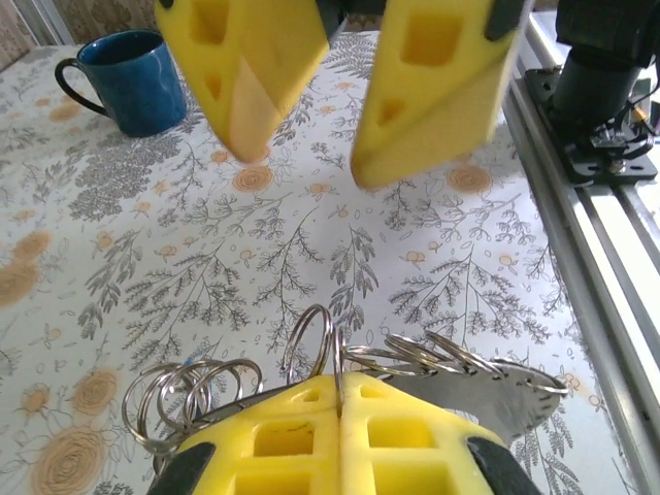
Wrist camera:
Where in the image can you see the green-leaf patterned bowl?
I can't tell, because I don't see any green-leaf patterned bowl.
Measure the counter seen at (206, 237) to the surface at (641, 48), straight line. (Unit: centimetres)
37.9 cm.
